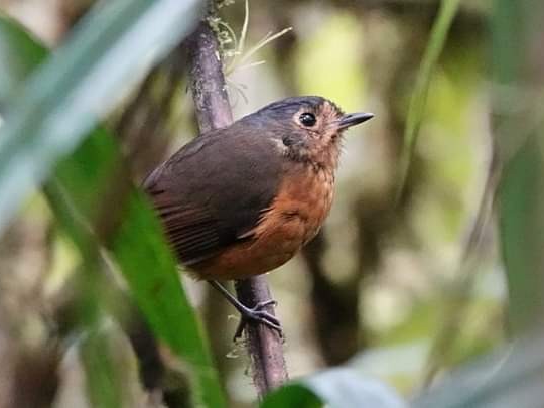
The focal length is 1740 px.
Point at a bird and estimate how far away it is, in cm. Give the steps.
Pixel: (251, 192)
Edges: (184, 267), (331, 102)
Apparent size = √((331 - 184)² + (267 - 102)²) = 221 px
True size ≈ 9.5 cm
Distance from the camera = focal length · true size / apparent size = 1740 · 9.5 / 221 = 74.8 cm
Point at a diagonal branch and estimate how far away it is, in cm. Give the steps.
Pixel: (209, 121)
Edges: (199, 24), (272, 387)
Apparent size = √((272 - 199)² + (387 - 24)²) = 370 px
True size ≈ 15.0 cm
Distance from the camera = focal length · true size / apparent size = 1740 · 15.0 / 370 = 70.5 cm
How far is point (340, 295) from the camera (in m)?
0.80
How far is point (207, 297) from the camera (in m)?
0.82
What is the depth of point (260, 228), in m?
0.73
